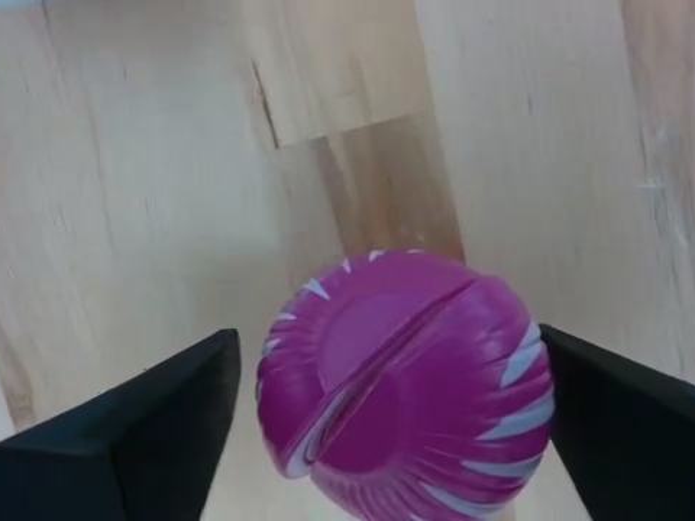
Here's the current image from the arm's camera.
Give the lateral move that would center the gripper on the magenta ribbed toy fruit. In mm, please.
1 to the right
